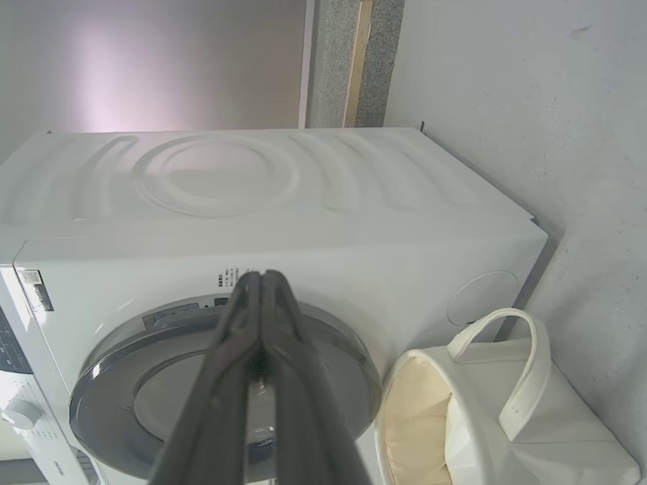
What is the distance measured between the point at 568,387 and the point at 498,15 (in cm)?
57.1

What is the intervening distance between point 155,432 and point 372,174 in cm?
56.2

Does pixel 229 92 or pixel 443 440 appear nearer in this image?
pixel 443 440

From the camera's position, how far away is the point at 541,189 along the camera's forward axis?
61.6cm

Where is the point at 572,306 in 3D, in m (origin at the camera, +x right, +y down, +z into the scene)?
(0.331, 0.084, 0.579)

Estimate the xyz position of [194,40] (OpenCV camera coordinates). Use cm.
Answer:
(-39.4, -61.9, 112.1)

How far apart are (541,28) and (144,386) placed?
0.781 m

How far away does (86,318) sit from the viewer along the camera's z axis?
0.475m

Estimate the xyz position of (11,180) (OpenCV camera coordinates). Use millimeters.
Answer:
(-503, -99, 556)

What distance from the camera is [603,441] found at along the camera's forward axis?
49.7 cm

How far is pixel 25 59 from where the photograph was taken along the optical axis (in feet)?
3.331

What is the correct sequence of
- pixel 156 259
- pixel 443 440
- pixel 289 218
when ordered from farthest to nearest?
pixel 443 440 > pixel 289 218 > pixel 156 259

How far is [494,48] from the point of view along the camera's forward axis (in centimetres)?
68.1

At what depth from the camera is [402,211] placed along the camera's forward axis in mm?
584

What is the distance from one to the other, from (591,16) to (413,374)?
0.546 m

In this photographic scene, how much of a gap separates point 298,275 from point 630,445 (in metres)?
0.434

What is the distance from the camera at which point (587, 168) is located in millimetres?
541

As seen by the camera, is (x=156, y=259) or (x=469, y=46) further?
(x=469, y=46)

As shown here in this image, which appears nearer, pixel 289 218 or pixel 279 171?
pixel 289 218

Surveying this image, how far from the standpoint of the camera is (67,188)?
54.5 centimetres

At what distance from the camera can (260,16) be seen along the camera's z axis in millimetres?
1137

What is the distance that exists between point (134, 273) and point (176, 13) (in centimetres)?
97.4

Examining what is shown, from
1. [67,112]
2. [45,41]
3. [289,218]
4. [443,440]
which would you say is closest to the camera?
[289,218]
